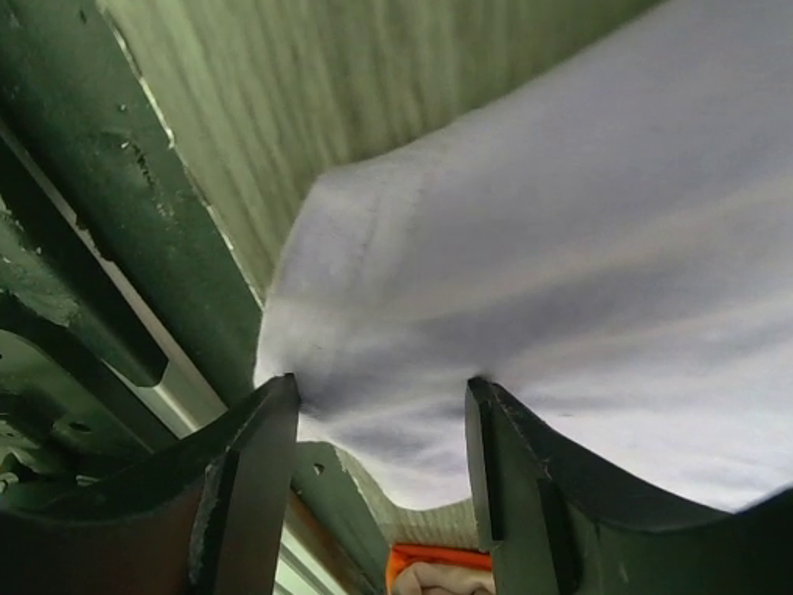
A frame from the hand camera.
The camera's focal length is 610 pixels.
Prompt: relative to the camera, is the lavender cloth seen at (642, 241) farther or closer than the pale pink cloth seen at (434, 586)?
a) farther b) closer
Response: b

Prompt: quick one: does the lavender cloth seen at (642, 241) have to move left or right to line up with the gripper?
a) right b) left
Response: b

Prompt: Toward which side of the frame must the lavender cloth seen at (642, 241) be moved to get to the pale pink cloth seen at (434, 586)? Select left or right.
a) right b) left
Response: b

Prompt: To bring the pale pink cloth seen at (434, 586) over to the lavender cloth seen at (642, 241), does the robot need to move it down or up in the image?
a) down b) up
Response: b

